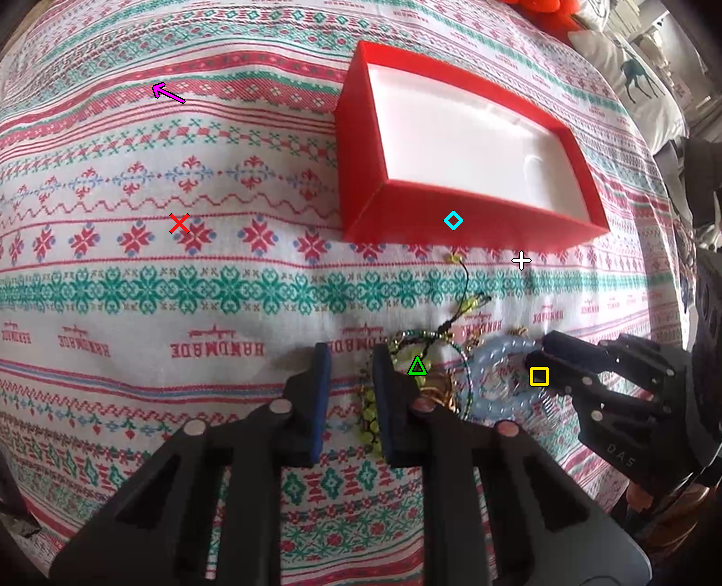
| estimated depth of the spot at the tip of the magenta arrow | 0.10 m |
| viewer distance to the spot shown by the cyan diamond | 0.11 m |
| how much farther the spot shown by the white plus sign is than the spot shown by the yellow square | 0.02 m |
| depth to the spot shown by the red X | 0.10 m |
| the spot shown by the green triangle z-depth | 0.13 m |
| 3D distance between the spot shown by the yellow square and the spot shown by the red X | 0.21 m |
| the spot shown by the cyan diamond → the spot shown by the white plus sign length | 0.09 m |
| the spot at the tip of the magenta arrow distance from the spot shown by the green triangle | 0.22 m |
